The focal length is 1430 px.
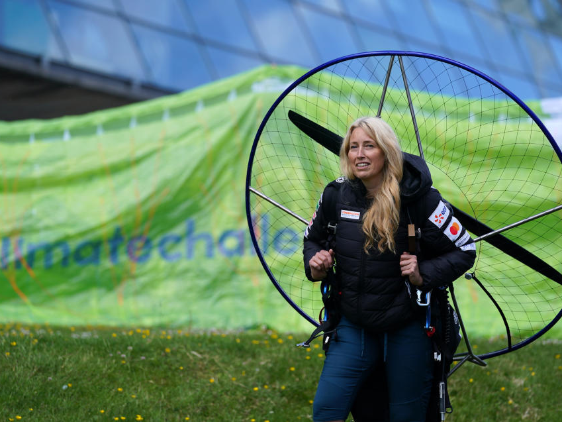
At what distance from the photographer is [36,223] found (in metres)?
16.1

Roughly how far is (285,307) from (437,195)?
750 cm

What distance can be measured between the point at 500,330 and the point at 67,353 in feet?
16.7

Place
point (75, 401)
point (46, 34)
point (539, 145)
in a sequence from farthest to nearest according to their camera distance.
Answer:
point (46, 34)
point (539, 145)
point (75, 401)

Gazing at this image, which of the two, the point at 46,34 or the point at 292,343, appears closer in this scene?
the point at 292,343

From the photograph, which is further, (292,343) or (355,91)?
(355,91)

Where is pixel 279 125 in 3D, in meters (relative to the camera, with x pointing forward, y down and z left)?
(14.50, -0.86, 0.01)

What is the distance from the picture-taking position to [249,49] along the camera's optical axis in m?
31.8

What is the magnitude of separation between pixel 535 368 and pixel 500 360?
333 millimetres

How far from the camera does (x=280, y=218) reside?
1465cm

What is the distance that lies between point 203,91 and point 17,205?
8.12 ft

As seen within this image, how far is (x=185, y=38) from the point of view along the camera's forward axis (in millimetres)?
30674

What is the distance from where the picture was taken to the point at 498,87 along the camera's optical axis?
24.8 ft

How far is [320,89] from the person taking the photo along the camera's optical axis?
50.9 ft

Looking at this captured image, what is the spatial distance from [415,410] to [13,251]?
9.46 metres

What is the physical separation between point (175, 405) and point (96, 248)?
223 inches

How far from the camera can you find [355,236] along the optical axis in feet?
23.7

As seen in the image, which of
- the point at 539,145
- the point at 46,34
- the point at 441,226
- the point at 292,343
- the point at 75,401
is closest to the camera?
the point at 441,226

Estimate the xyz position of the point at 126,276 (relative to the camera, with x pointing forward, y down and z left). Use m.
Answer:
(15.41, 0.70, 1.66)

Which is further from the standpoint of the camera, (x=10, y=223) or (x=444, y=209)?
(x=10, y=223)

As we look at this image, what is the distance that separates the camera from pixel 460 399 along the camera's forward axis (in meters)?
11.0

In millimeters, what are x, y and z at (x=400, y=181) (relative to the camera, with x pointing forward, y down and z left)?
(7386, -153, -613)

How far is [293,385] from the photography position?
11.0 meters
